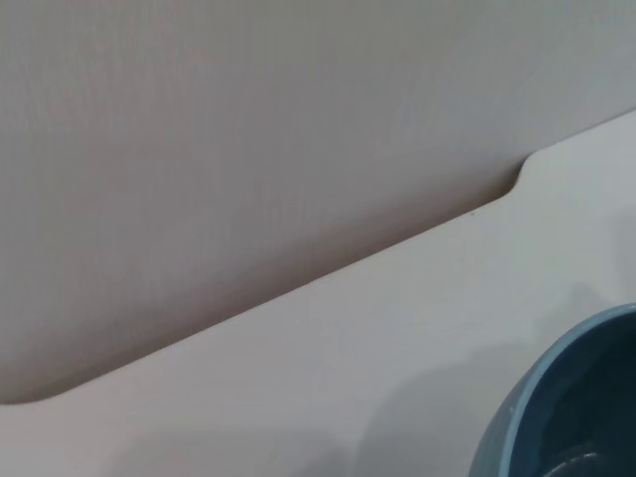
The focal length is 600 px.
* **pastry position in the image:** not in this picture
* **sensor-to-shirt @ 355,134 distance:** shirt not visible
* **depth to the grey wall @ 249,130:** 27 cm
